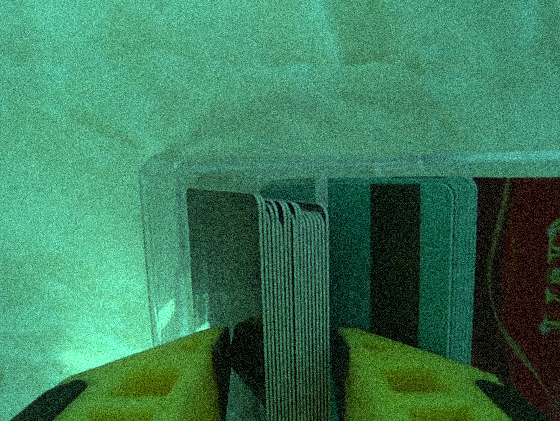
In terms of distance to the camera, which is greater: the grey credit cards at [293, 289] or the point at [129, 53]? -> point at [129, 53]
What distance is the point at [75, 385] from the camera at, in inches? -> 2.4
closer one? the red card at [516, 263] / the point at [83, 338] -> red card at [516, 263]
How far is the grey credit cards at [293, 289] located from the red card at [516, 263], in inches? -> 2.5
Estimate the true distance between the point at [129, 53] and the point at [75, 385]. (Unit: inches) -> 4.0
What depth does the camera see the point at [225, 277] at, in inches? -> 3.7
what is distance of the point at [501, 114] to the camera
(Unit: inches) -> 5.5
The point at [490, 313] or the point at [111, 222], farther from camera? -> point at [111, 222]
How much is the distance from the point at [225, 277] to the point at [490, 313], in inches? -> 2.8
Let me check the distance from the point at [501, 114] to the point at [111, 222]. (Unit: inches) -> 6.3
